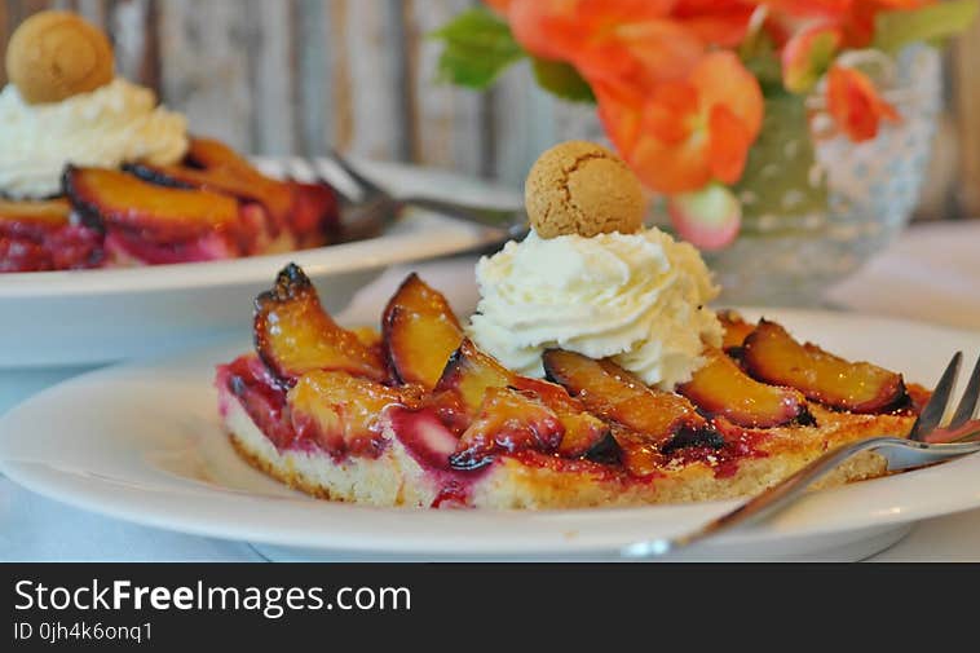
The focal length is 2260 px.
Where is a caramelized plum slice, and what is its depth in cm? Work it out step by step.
Position in the image: (491, 375)
Edges: (444, 370), (607, 436)
Span in pixels = √((607 - 444)² + (436 - 370)²) = 176 px
Actual span ≈ 3.1 cm
Depth = focal length · actual span / span in pixels = 2260 · 3.1 / 176 = 39.8 cm
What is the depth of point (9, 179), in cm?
55.9
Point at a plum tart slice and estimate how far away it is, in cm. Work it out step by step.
Position in the image: (532, 426)
Edges: (221, 400), (904, 431)
Span in pixels = √((904 - 221)² + (431 - 400)²) = 684 px
Actual span ≈ 12.4 cm
Depth = focal length · actual span / span in pixels = 2260 · 12.4 / 684 = 41.0 cm
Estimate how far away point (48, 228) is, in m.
0.54
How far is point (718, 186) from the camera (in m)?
0.54
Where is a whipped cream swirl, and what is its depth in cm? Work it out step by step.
Position in the image: (597, 303)
Edges: (481, 298), (714, 313)
Span in pixels = √((714 - 481)² + (313 - 298)²) = 233 px
Actual span ≈ 4.4 cm
Depth = focal length · actual span / span in pixels = 2260 · 4.4 / 233 = 42.7 cm
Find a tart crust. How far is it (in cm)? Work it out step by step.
Position in the image: (546, 477)
Edges: (256, 467), (882, 462)
Span in pixels = √((882 - 256)² + (467 - 462)²) = 626 px
Actual span ≈ 11.0 cm
Depth = focal length · actual span / span in pixels = 2260 · 11.0 / 626 = 39.7 cm
